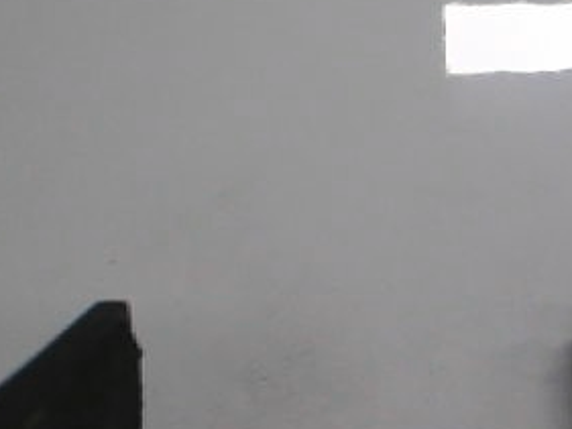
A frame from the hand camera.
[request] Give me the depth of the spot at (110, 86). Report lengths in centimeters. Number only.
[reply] 38.1
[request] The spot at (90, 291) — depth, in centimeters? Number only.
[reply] 36.3
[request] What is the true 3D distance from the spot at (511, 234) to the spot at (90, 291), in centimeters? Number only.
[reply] 14.8
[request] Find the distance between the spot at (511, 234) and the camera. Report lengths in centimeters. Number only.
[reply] 35.4
